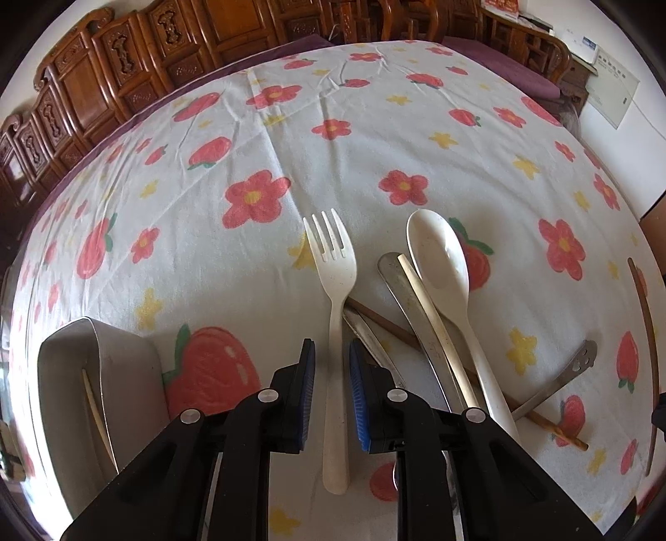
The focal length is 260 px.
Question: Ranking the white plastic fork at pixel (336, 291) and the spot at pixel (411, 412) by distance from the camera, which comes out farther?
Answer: The white plastic fork at pixel (336, 291)

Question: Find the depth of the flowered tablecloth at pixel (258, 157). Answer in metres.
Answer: 0.195 metres

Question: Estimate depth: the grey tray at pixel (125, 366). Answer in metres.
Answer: 0.101 metres

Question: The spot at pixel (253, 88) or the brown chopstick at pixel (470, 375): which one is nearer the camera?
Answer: The brown chopstick at pixel (470, 375)

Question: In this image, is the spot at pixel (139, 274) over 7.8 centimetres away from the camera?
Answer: Yes

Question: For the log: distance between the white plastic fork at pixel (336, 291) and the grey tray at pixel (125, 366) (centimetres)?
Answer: 12.9 centimetres

